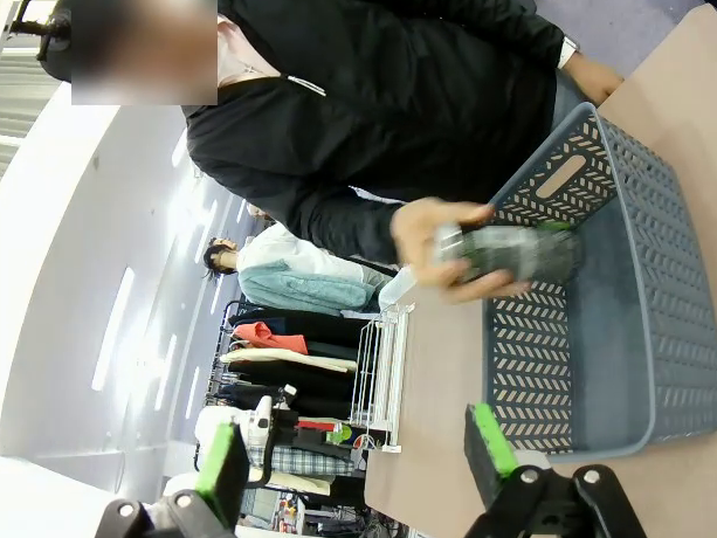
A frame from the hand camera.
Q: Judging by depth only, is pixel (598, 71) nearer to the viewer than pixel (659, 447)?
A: No.
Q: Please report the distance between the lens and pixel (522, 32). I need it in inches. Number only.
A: 23
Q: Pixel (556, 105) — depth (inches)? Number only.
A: 25
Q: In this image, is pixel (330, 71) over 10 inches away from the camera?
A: Yes.
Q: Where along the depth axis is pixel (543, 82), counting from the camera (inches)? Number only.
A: 24
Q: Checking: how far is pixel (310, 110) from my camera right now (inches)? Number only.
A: 23
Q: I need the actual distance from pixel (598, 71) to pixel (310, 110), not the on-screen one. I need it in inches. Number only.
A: 19
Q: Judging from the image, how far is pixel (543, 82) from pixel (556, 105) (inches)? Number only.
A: 2
